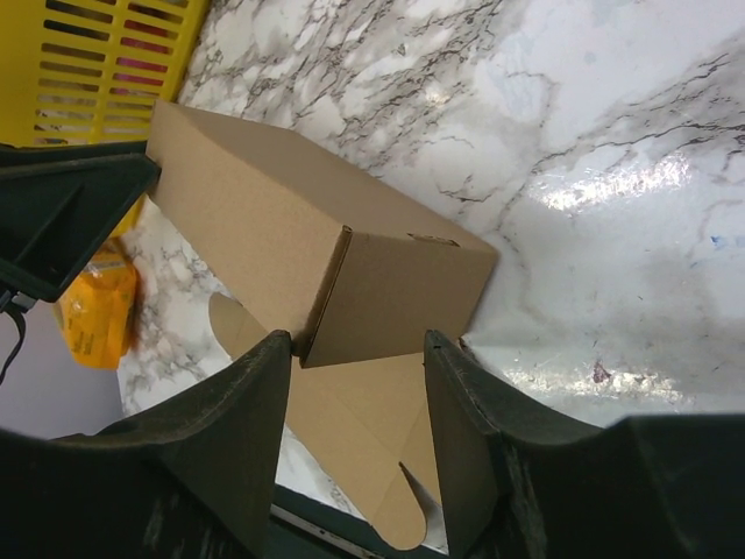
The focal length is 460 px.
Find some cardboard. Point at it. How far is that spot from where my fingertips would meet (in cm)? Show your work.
Where the fingertips would meet: at (356, 342), depth ~ 14.9 cm
Cardboard: at (334, 259), depth ~ 14.1 cm
Forward = object depth - fingertip depth = 14.1 - 14.9 = -0.8 cm
Right of the fingertips ~ -0.7 cm
Down from the fingertips ~ -2.7 cm
Straight-line distance = sqrt(forward**2 + right**2 + down**2) = sqrt((-0.8)**2 + (-0.7)**2 + (-2.7)**2) = 2.9 cm
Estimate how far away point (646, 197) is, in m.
0.17
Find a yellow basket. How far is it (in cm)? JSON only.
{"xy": [86, 64], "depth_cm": 34.8}
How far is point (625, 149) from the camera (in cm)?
16.8
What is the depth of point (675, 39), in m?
0.15
